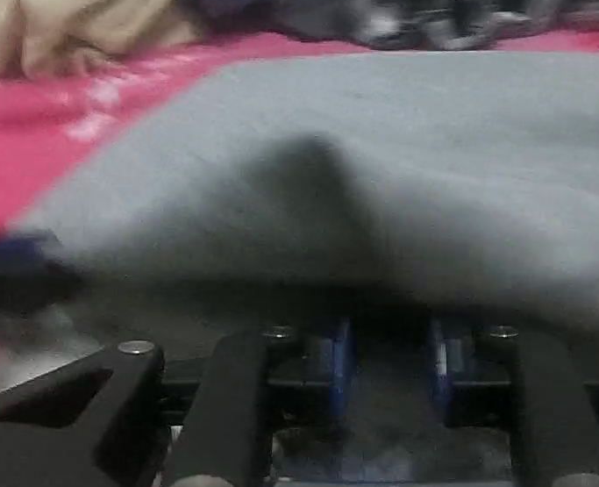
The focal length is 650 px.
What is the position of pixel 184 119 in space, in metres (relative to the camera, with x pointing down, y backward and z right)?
(-0.053, -0.283, -0.051)

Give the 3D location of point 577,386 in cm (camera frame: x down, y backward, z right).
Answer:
(1.9, -7.8, 3.5)

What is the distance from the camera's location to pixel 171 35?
51.7 cm

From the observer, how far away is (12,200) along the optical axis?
0.976ft

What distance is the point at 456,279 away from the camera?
116 millimetres

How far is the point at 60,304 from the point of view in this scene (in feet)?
0.63

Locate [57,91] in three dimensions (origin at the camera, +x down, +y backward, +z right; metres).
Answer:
(-0.101, -0.433, -0.173)

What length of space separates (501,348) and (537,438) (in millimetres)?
32

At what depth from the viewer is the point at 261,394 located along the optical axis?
3.39 inches

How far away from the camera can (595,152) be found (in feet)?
0.70

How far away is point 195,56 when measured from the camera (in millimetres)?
476

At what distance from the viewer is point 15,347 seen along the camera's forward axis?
0.20 metres

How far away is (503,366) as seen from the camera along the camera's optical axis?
3.80 inches
